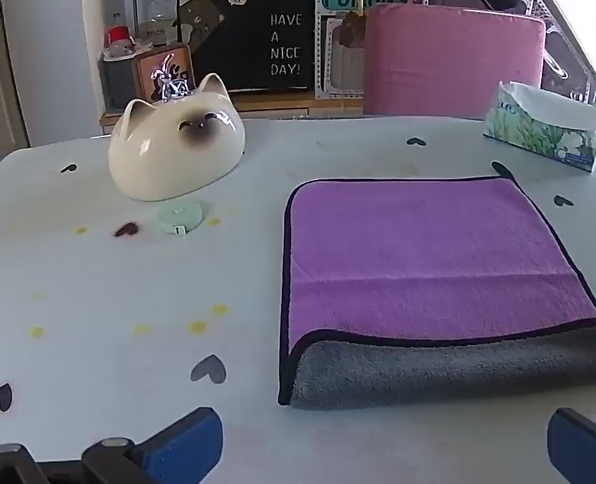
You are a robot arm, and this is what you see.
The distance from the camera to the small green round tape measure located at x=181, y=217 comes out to 523mm.
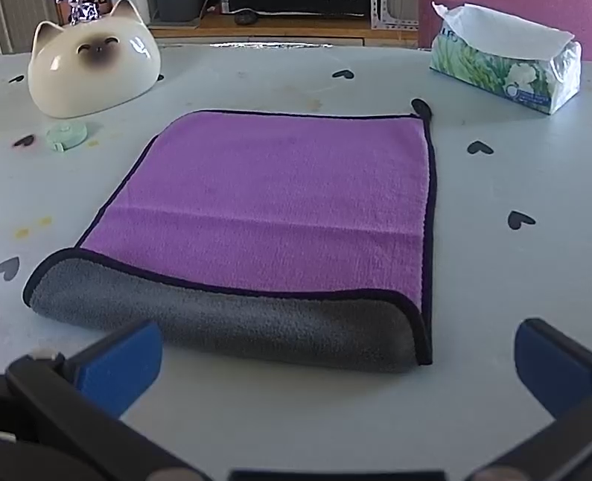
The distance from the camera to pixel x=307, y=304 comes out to 379mm.
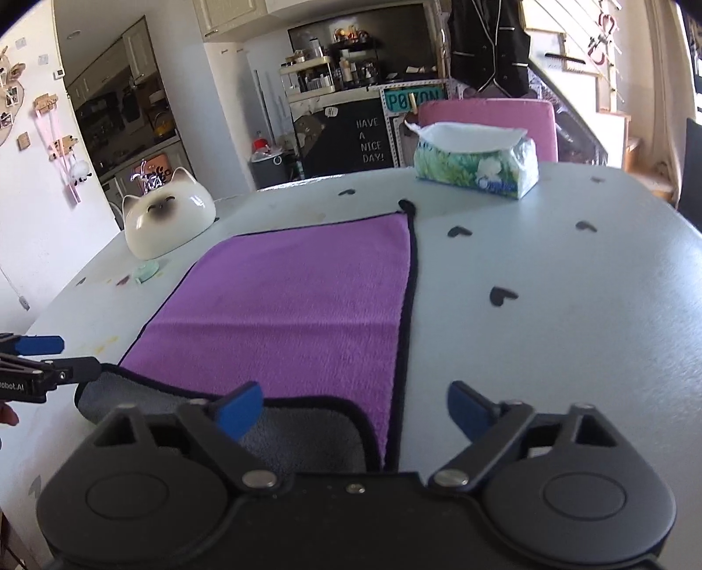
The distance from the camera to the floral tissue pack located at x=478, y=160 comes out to 379mm.
